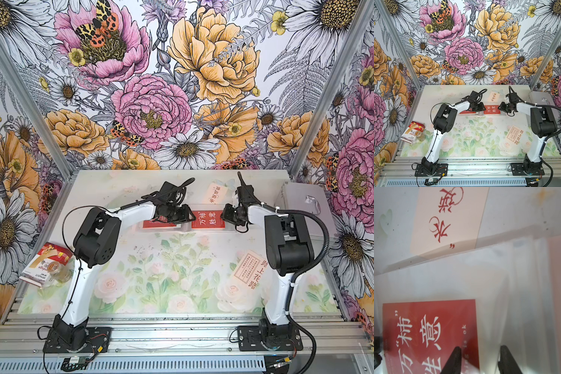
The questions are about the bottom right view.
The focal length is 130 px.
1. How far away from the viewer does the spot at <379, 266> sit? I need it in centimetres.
21.6 centimetres, roughly.
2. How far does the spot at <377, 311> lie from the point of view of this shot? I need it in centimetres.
It's 19.5 centimetres away.
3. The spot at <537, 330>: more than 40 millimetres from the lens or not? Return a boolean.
true
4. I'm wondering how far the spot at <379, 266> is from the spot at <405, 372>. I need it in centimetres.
It's about 15.1 centimetres.
